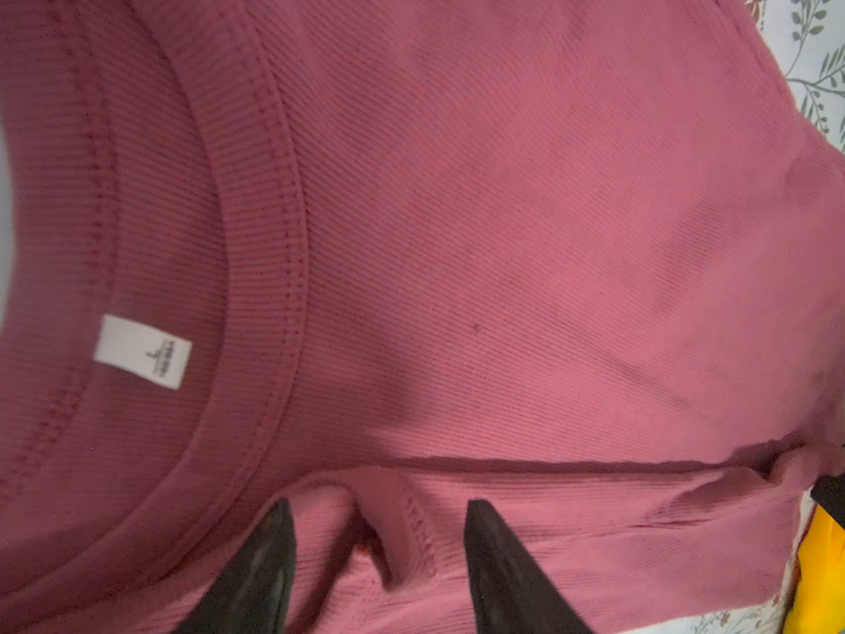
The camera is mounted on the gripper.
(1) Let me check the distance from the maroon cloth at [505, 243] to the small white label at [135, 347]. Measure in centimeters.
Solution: about 10.4 cm
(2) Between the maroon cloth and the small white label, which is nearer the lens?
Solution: the small white label
